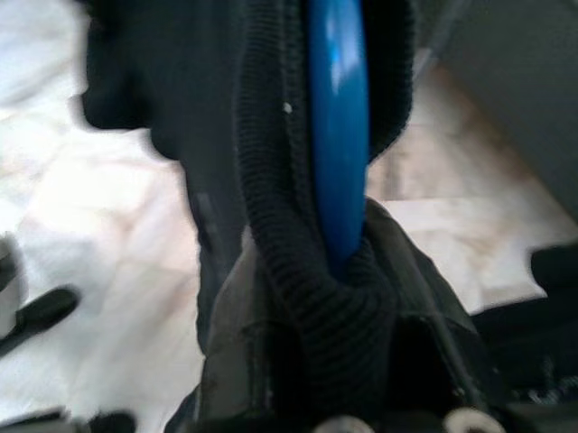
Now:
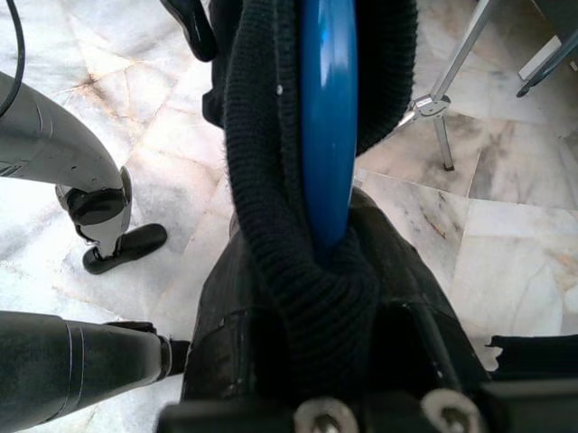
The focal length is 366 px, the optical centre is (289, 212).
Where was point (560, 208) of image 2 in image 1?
[459, 197]
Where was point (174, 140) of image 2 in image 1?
[75, 190]
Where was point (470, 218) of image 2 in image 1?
hidden
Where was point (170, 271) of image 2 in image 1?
[89, 334]
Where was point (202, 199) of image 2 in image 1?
[117, 248]
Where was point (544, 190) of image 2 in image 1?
[444, 183]
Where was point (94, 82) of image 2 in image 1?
out of view
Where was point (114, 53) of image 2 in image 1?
out of view
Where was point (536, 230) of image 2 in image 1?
[444, 220]
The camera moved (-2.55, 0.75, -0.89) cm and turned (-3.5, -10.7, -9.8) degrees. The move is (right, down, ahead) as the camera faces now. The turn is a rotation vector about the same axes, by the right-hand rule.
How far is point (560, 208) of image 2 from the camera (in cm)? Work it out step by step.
In image 1: (459, 197)
Lens distortion: small
With the camera's turn undone = (459, 197) rotated by (3.5, 10.7, 9.8) degrees = (553, 211)
Shift in x = 553 − 560 = -7 px, too small to triangulate
Depth ≈ 110.3 cm
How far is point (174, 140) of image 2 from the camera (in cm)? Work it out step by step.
In image 1: (75, 190)
Lens distortion: small
With the camera's turn undone = (75, 190) rotated by (3.5, 10.7, 9.8) degrees = (165, 142)
Shift in x = 165 − 174 = -9 px, too small to triangulate
Depth ≈ 100.3 cm
